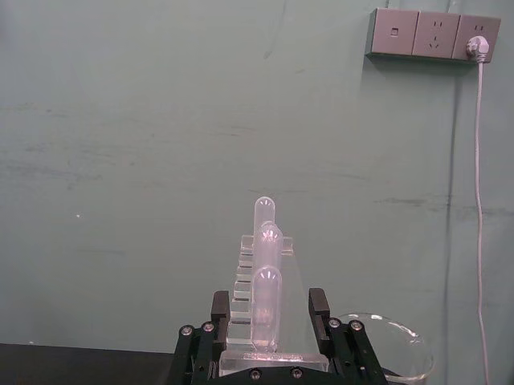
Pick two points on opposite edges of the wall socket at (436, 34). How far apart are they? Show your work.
Physical span ≈ 8.3 cm
Endpoints: (415, 31), (455, 38)
Apparent span = √((455 − 415)² + (38 − 31)²) = 41 px
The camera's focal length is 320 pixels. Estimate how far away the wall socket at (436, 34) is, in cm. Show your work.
Depth = focal length × physical span / apparent span = 320 × 8.3 / 41 = 64.8 cm
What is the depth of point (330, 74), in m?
0.68
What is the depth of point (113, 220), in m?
0.74
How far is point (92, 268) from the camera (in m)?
0.77
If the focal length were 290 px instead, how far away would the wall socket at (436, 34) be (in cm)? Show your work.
Depth = focal length × physical span / apparent span = 290 × 8.3 / 41 = 58.7 cm
